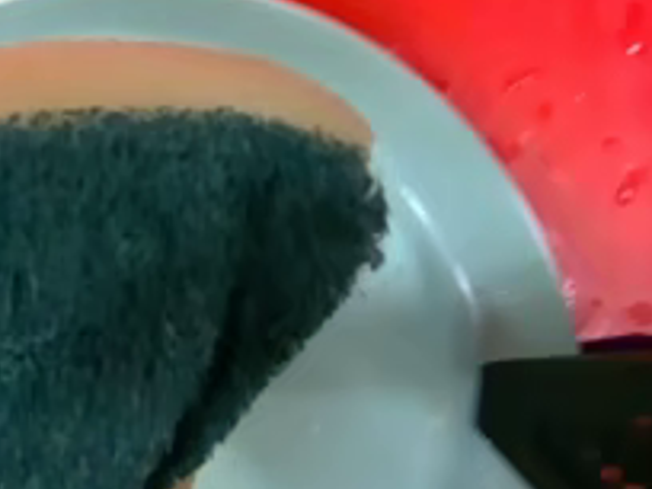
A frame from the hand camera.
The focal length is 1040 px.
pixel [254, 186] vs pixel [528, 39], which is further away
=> Pixel [528, 39].
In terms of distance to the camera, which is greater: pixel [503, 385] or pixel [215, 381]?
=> Pixel [503, 385].
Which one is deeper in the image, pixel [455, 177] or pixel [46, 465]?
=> Pixel [455, 177].
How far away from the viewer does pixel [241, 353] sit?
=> 8.9 centimeters.
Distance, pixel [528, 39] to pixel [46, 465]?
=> 19.9 centimeters.
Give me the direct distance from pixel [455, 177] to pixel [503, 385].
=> 4.3 centimeters.
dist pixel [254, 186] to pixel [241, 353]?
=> 1.4 centimeters.
